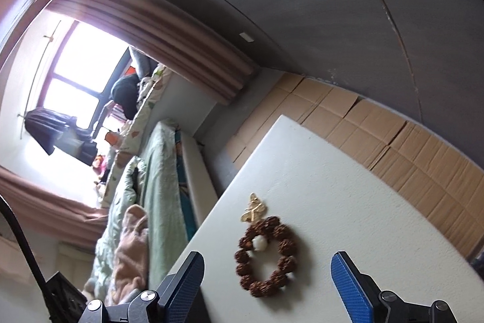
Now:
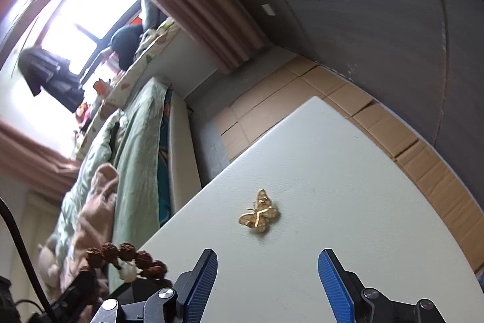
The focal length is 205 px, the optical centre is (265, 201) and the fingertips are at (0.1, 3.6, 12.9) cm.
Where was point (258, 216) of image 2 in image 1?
[252, 212]
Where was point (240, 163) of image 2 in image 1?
[240, 177]
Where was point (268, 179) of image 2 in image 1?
[264, 186]
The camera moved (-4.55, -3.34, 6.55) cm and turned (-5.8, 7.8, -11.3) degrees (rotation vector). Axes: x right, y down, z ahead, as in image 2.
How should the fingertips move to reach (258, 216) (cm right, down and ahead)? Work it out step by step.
In image 1: (252, 212)
Lens distortion: small
With the camera's turn undone = (252, 212) rotated by (5.8, -7.8, 11.3) degrees = (224, 186)
Disparity in x = 224 - 258 = -34 px
Pixels from centre = 224 - 265 = -41 px
Depth = (focal length · move right - pixels from centre · move ahead) / disparity = (205 · (-4.55) - (-41) · 6.55) / (-34) = (-932.75 - (-268.55)) / (-34) = -664.2 / (-34) = 19.5 cm
Right of the camera = (x - centre x) · depth / focal length = (258 - 265) · 19.5 / 205 = -0.7 cm
Down from the camera = (y - centre y) · depth / focal length = (216 - 201) · 19.5 / 205 = 1.4 cm
Offset = (right, down, depth) - fingertips = (-0.7, 1.4, 19.5) - (0.1, 3.6, 12.9) = (-0.8, -2.2, 6.6) cm
If I closed now, would that point be between the fingertips? no
